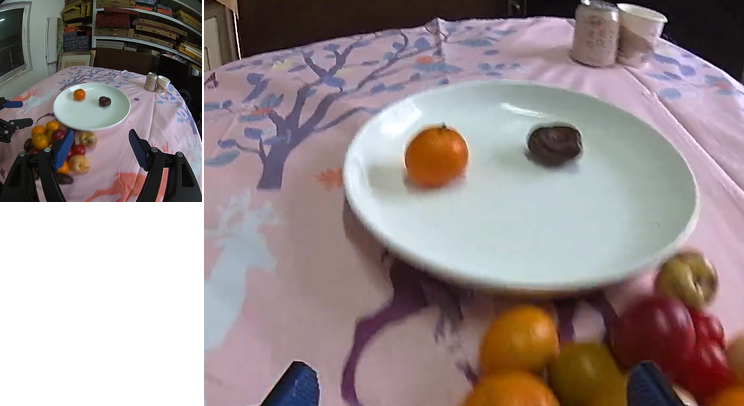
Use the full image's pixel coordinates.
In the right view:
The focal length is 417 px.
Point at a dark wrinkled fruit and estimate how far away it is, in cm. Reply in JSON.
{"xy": [554, 144], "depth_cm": 31.3}
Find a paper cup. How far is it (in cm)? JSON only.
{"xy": [640, 29], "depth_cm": 48.2}
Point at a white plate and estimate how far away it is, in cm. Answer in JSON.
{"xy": [518, 256], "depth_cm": 25.5}
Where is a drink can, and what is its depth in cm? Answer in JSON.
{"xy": [594, 32], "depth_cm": 48.7}
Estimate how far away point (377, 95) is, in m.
0.44
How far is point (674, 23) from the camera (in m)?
1.16
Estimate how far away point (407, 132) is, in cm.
33.7
